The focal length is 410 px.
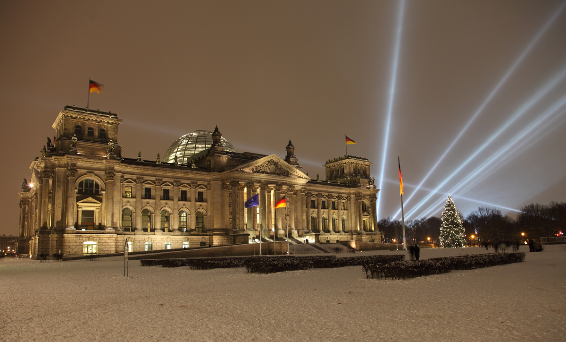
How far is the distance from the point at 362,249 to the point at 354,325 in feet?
207

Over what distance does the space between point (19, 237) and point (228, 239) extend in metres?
39.2

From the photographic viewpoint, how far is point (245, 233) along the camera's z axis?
66500 mm

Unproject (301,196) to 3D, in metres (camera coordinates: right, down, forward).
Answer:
(3.44, 4.66, 75.88)

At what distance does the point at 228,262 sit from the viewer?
31047mm

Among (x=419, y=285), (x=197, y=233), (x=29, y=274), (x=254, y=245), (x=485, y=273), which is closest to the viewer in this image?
(x=419, y=285)

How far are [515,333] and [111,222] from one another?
179ft

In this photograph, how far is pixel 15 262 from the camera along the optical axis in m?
47.9

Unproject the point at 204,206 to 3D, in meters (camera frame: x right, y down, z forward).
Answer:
(-12.87, 5.79, 67.81)

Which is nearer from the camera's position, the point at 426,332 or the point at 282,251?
the point at 426,332

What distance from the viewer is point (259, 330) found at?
34.3 ft

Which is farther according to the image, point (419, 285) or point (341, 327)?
point (419, 285)

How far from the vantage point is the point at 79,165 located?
2189 inches

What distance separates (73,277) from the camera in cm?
2477

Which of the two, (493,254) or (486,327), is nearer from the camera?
(486,327)

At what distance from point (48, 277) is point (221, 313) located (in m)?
18.1

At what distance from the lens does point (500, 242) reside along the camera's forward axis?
182ft

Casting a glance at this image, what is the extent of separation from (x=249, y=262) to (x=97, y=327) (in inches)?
699

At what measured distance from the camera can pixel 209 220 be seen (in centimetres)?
6744

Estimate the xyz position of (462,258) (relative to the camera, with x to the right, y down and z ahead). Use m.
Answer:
(11.85, 5.76, 27.08)

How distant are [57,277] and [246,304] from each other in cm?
1692

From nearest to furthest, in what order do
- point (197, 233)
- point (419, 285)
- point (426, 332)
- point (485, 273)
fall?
1. point (426, 332)
2. point (419, 285)
3. point (485, 273)
4. point (197, 233)

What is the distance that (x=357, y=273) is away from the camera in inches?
972
